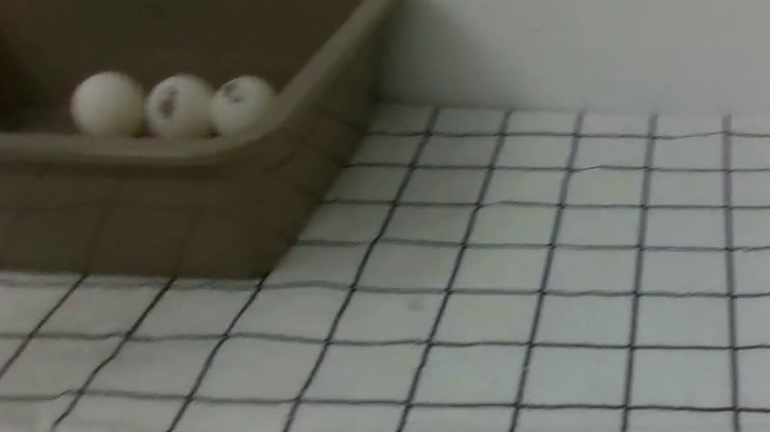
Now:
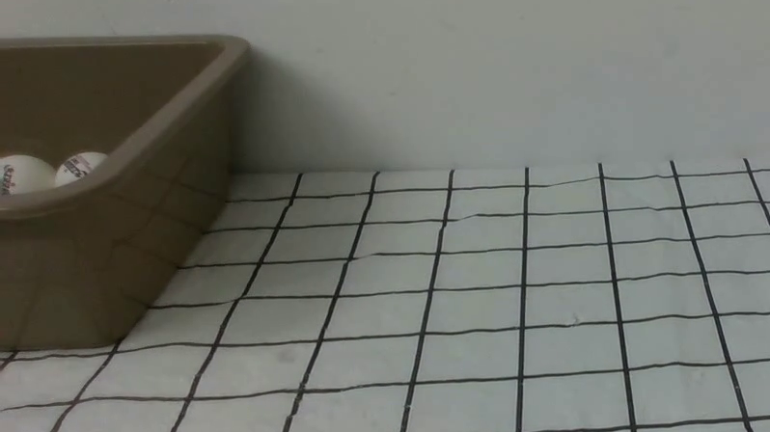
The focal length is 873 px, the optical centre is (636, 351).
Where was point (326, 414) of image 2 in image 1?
[451, 369]
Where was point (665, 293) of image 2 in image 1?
out of view
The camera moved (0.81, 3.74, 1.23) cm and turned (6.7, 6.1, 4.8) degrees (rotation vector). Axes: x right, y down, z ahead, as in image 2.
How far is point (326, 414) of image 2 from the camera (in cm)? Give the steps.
Match in image 1: (451, 369)
Lens distortion: small
Corrected for the turn = (451, 369) rotated by (-6.7, -6.1, -4.8) degrees = (355, 494)
Parallax in y = 494 − 414 = 80 px
Pixels from centre = 494 − 351 = 143 px
Depth = (focal length × move down − pixels from centre × move ahead) / parallax = (873 × 3.74 − 143 × 1.23) / 80 = (3265.02 − 175.89) / 80 = 3089.13 / 80 = 38.6 cm
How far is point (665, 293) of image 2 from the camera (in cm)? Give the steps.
Match in image 1: out of view, so can't triangulate
Depth ≈ 46.3 cm
